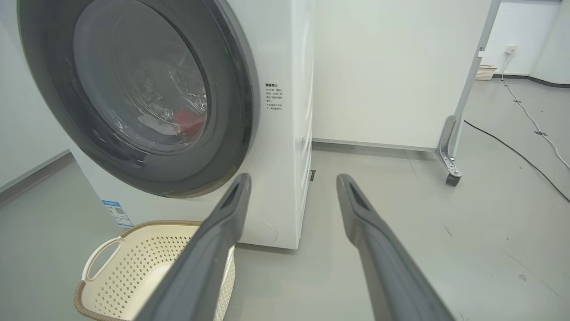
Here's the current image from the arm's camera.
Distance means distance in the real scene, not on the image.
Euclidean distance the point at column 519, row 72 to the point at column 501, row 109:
116 centimeters
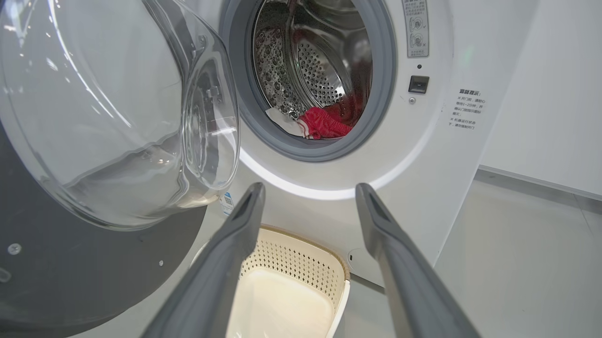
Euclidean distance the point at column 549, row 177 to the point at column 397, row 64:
79 centimeters
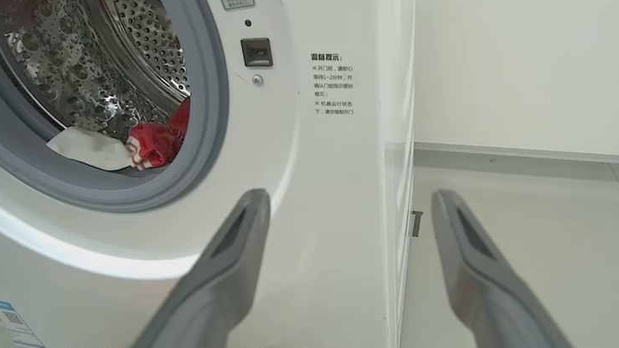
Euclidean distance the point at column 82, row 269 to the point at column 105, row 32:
43 centimeters
